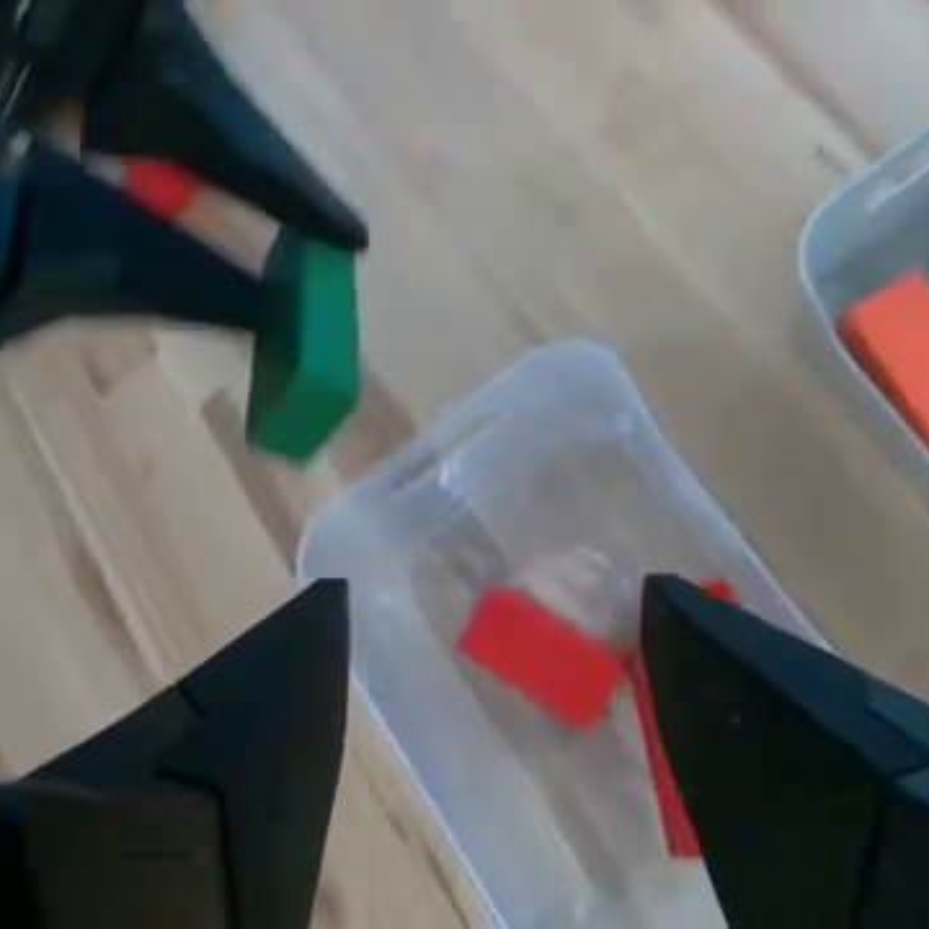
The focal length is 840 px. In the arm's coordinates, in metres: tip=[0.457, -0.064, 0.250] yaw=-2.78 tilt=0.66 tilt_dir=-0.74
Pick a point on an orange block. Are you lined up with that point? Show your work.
Orange block: at (901, 334)
Going straight down, the gripper lands at: (653, 638)
Gap right in the image ≈ 0.096 m
Gap up in the image ≈ 0.108 m
Image right, in the arm's axes = (cos(yaw), sin(yaw)) = (cos(-2.78), sin(-2.78)) = (-0.935, -0.354)
Image up, in the arm's axes = (-sin(yaw), cos(yaw)) = (0.354, -0.935)
Move = gap right × image right + gap up × image up = 0.096 × (-0.935, -0.354) + 0.108 × (0.354, -0.935) = (-0.052, -0.135) m
New position = tip + move = (0.457, -0.064) + (-0.052, -0.135) = (0.405, -0.199) m
Length of the move = √((-0.052)² + (-0.135)²) = 0.145 m
Lined up (within 0.02 m)? 0.145 ≥ 0.02, so no
